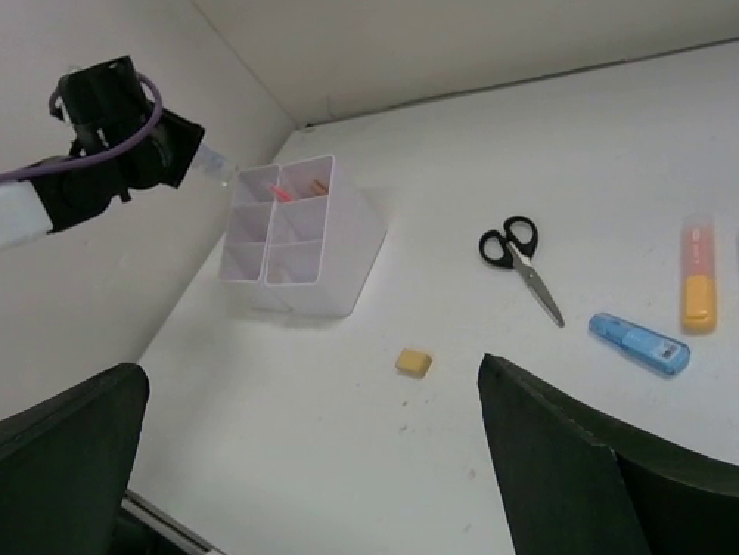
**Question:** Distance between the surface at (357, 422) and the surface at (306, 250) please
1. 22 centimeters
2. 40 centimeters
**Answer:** 1. 22 centimeters

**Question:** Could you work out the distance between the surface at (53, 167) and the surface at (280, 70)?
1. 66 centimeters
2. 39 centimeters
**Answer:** 1. 66 centimeters

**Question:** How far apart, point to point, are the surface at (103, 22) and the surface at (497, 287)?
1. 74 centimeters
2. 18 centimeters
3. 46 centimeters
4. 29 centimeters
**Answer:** 1. 74 centimeters

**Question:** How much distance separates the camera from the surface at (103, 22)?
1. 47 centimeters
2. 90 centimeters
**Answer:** 2. 90 centimeters

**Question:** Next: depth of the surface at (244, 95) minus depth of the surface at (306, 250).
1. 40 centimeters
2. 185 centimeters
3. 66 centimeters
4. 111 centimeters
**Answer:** 1. 40 centimeters

